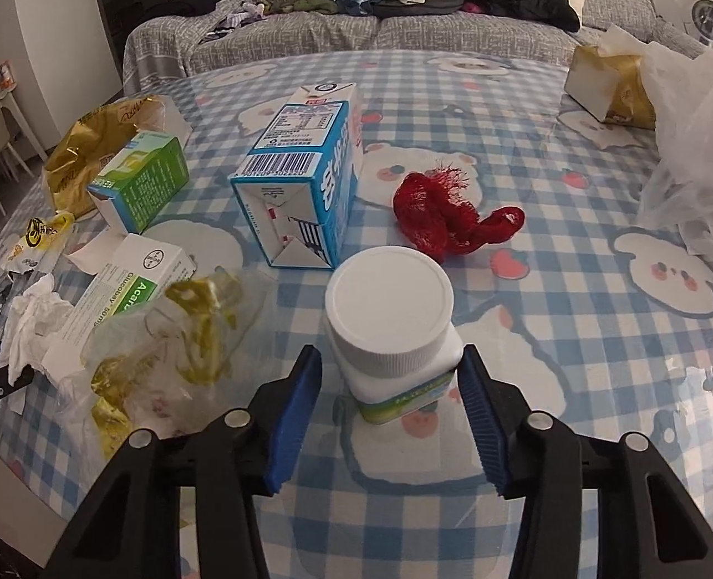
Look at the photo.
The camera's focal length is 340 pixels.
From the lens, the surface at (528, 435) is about 2.7 inches away.
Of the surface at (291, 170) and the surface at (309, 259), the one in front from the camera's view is the surface at (291, 170).
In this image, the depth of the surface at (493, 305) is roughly 6.5 inches.
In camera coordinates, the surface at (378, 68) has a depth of 14.4 inches.
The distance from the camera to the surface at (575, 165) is 9.0 inches.
